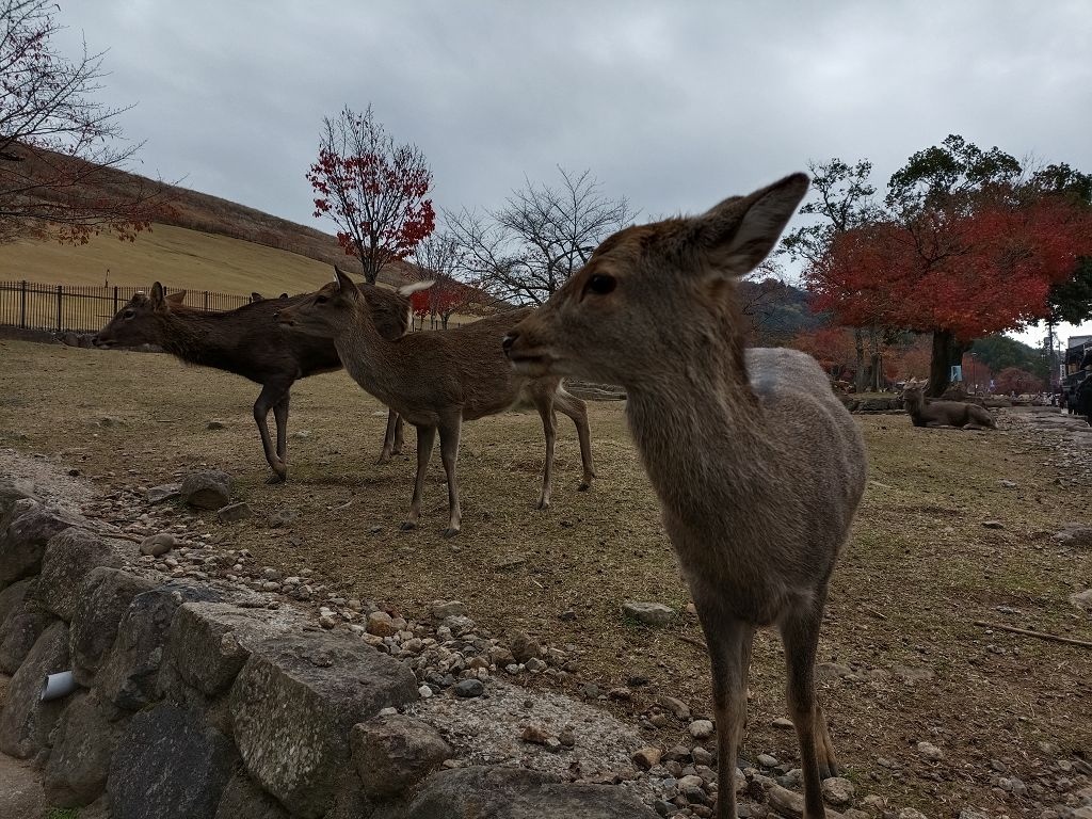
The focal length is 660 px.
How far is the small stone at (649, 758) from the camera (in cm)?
246.1
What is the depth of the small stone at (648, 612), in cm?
360.4
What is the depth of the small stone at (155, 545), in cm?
457.8
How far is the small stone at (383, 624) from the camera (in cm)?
348.8
